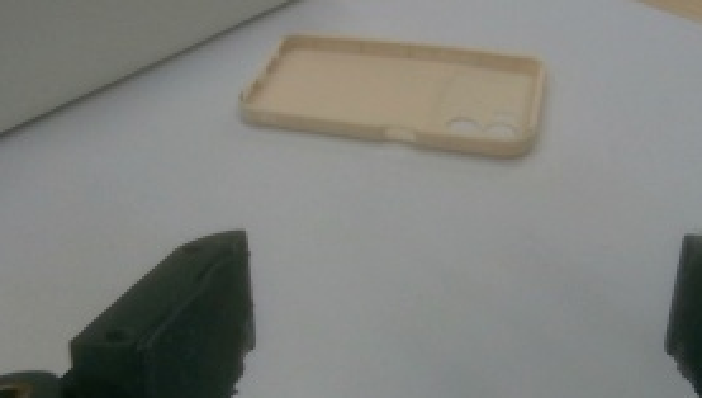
Could you work out the distance between the surface at (312,269) and the surface at (361,226) (mm)? 30
Say the depth of the surface at (361,226). (Unit: mm) 249
The surface at (467,272) — depth (mm)? 224
What's the camera's distance to the surface at (133,183) (mm)? 288
